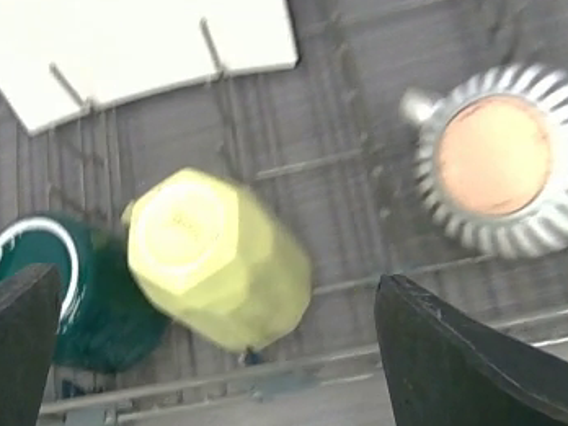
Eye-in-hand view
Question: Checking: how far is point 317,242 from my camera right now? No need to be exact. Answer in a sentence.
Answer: The camera is 45 centimeters from point 317,242.

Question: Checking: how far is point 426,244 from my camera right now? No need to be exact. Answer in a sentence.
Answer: The camera is 44 centimeters from point 426,244.

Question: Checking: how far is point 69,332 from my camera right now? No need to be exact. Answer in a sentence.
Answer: The camera is 33 centimeters from point 69,332.

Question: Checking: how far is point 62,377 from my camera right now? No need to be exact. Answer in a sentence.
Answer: The camera is 44 centimeters from point 62,377.

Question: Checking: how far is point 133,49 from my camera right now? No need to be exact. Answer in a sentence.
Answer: The camera is 42 centimeters from point 133,49.

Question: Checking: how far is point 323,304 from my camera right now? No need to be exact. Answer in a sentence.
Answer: The camera is 44 centimeters from point 323,304.

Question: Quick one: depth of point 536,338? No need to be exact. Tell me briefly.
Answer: Roughly 41 centimeters.

